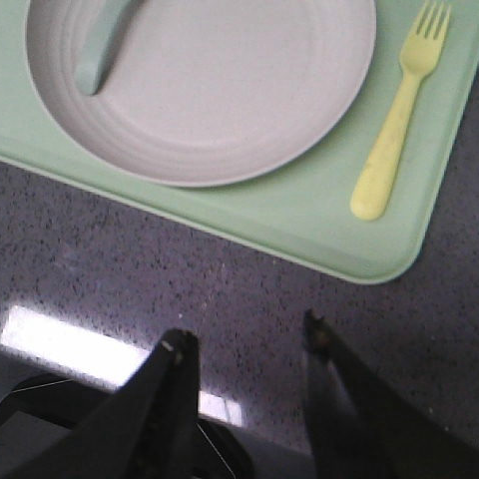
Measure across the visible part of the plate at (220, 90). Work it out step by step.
True size ≈ 20.0 cm
Opposite edges: (38, 93), (356, 93)
Size in the image = 356 - 38 = 318 px
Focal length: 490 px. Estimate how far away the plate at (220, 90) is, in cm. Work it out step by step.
Distance = focal length · true size / size in the image = 490 · 20.0 / 318 = 30.8 cm
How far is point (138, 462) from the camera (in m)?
0.06
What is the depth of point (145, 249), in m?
0.32
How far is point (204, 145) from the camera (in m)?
0.33
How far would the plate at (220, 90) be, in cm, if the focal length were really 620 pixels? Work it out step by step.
Distance = focal length · true size / size in the image = 620 · 20.0 / 318 = 39.0 cm
